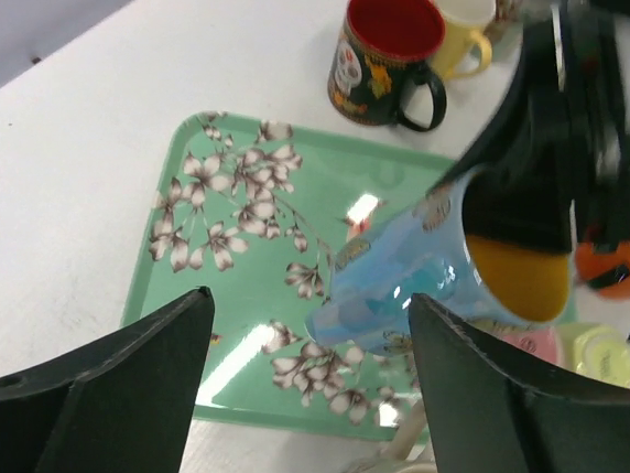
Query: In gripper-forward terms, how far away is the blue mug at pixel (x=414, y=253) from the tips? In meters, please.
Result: 0.048 meters
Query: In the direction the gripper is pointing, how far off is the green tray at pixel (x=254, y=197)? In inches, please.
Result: 9.7 inches
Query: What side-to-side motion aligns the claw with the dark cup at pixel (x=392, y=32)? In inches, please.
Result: 3.1 inches to the right
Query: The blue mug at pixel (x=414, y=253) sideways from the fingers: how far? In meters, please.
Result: 0.047 meters to the right
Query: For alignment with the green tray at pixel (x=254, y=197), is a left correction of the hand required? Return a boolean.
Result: true
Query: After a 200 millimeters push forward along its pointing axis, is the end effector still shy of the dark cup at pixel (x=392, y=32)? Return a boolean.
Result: true
